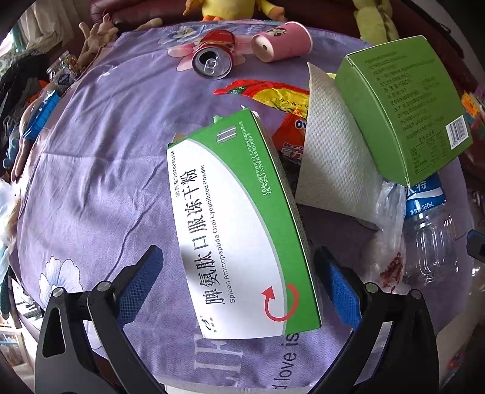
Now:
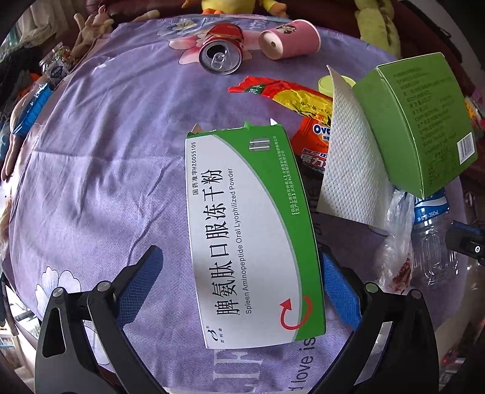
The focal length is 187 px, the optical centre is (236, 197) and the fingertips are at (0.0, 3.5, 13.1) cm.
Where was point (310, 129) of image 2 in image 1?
[292, 125]
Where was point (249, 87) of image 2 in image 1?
[233, 88]
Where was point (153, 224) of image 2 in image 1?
[145, 216]
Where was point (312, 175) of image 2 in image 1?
[292, 168]
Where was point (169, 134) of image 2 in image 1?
[163, 136]
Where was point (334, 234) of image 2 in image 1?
[320, 228]
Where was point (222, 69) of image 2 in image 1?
[214, 74]
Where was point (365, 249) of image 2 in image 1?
[354, 243]
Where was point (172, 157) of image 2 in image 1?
[164, 156]
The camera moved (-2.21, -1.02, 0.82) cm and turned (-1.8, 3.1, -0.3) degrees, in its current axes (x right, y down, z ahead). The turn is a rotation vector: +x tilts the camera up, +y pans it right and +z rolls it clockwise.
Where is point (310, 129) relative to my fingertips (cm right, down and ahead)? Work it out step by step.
In image 1: (292, 125)
Lens distortion: too large to triangulate
Depth ≈ 14.3 cm
Right of the camera ≈ 6.3 cm
Down from the camera ≈ -5.8 cm
Offset = (right, down, depth) - fingertips = (6.3, -5.8, 14.3) - (0.0, 3.5, 13.1) = (6.3, -9.3, 1.2) cm
Would the fingertips close on that exact spot? no
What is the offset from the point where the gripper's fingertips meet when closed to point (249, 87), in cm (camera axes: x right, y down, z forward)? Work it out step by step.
In image 1: (233, 88)
Lens distortion: too large to triangulate
Depth ≈ 14.5 cm
Right of the camera ≈ 1.2 cm
Down from the camera ≈ -9.8 cm
Offset = (right, down, depth) - fingertips = (1.2, -9.8, 14.5) - (0.0, 3.5, 13.1) = (1.2, -13.3, 1.4) cm
Would the fingertips close on that exact spot? no
